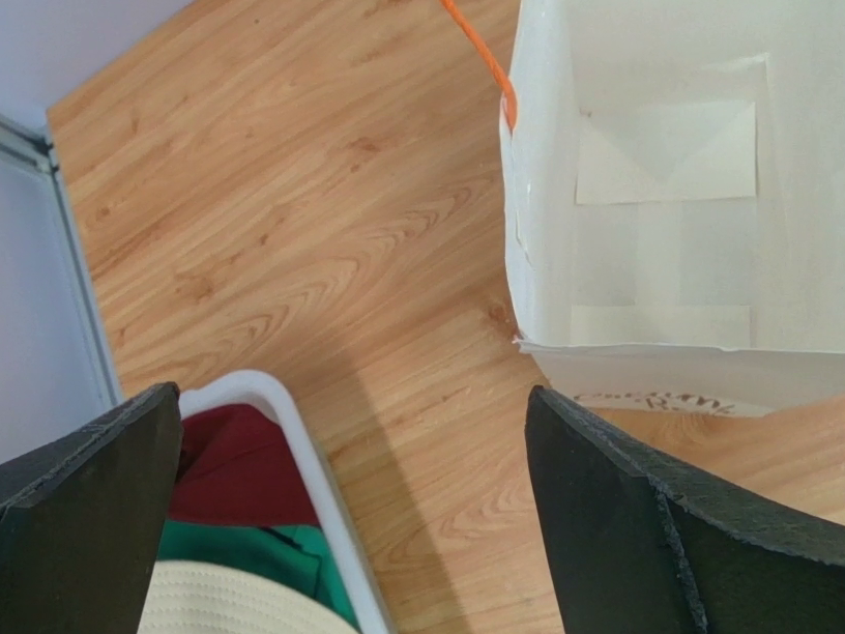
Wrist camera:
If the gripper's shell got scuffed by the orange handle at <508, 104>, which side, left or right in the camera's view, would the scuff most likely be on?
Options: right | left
right
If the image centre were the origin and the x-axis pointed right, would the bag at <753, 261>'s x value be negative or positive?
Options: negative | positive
positive
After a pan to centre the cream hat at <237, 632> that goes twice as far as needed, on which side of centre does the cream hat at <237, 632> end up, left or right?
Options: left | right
right
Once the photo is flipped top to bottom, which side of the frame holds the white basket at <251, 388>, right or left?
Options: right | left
left
